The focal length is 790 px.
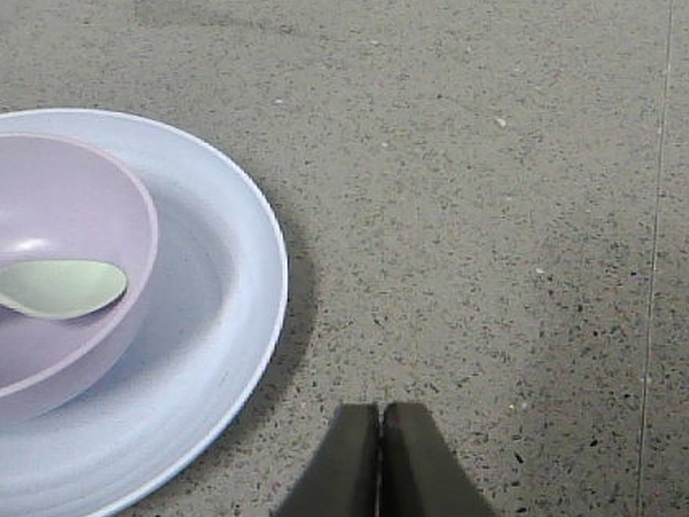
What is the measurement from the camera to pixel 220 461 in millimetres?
322

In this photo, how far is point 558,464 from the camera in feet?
1.060

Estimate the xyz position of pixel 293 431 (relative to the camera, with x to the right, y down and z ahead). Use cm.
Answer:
(-2.1, 7.2, 33.1)

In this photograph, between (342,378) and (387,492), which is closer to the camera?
(387,492)

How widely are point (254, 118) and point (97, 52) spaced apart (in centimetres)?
11.5

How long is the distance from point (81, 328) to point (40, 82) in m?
0.194

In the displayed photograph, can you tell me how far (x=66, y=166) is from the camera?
1.171 ft

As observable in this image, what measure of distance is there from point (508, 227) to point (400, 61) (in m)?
0.147

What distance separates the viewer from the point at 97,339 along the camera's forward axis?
0.285 metres

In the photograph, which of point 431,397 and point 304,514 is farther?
point 431,397

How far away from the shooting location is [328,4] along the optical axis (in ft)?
1.749

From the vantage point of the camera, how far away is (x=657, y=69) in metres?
0.494

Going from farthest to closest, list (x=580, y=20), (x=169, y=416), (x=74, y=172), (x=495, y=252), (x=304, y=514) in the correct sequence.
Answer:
(x=580, y=20) → (x=495, y=252) → (x=74, y=172) → (x=169, y=416) → (x=304, y=514)

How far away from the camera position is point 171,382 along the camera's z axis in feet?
1.110

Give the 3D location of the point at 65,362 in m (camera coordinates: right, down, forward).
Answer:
(-0.095, 0.036, 0.279)

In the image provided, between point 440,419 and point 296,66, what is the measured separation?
25.1 centimetres

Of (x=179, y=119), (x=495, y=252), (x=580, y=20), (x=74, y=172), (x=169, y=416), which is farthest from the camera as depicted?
(x=580, y=20)

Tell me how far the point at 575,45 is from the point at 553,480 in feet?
0.993

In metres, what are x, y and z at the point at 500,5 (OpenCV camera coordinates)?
(0.105, -0.171, 0.536)

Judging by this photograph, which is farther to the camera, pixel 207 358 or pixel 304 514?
pixel 207 358

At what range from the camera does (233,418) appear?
33.4 cm

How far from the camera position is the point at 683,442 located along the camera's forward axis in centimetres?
33.0

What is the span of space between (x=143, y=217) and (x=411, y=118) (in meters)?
0.189
